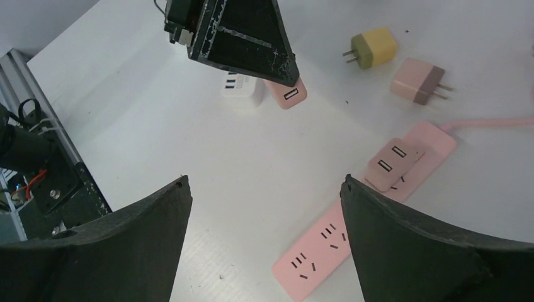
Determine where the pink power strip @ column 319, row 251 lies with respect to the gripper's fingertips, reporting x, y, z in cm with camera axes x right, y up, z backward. (5.2, -8.3, -12.0)
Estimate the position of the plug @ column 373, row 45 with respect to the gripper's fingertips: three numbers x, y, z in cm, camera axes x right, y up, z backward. (13.2, 14.8, -18.6)
